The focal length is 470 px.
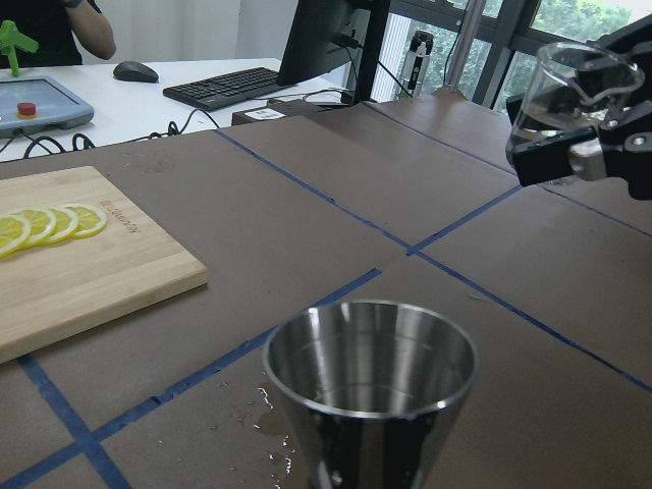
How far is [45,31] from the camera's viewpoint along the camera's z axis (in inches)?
49.63

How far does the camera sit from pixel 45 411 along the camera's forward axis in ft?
1.020

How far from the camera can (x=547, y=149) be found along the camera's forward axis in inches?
9.02

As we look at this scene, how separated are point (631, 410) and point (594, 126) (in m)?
0.319

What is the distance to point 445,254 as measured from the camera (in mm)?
584

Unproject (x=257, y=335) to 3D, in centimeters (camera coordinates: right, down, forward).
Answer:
(-5.9, 7.6, 40.6)

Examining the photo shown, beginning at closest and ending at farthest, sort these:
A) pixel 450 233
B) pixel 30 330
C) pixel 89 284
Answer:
pixel 30 330 → pixel 89 284 → pixel 450 233

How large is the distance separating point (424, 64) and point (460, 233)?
80.6 centimetres

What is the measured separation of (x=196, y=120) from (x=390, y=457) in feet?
3.479

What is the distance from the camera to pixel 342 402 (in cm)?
14.9

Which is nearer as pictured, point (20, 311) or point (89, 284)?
point (20, 311)

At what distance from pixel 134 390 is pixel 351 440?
0.931 ft

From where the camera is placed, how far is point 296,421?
10.6 centimetres

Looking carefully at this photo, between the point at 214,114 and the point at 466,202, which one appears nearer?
the point at 466,202

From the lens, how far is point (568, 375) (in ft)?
1.446

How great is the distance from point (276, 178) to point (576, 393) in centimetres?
44.3

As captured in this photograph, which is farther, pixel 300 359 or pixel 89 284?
pixel 89 284

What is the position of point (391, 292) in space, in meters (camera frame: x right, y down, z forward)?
(0.068, 0.048, 0.494)

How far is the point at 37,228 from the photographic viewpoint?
0.423m

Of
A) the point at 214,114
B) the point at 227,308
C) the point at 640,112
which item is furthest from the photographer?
the point at 214,114

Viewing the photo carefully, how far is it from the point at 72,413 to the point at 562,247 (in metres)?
0.620

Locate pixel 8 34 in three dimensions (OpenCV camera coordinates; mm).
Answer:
(-679, -455, 1003)

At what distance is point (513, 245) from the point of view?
63.8 cm
